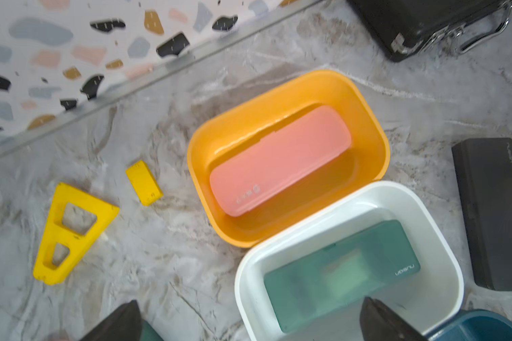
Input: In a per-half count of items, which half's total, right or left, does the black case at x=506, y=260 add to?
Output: Right.
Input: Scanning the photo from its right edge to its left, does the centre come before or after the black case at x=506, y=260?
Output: After.
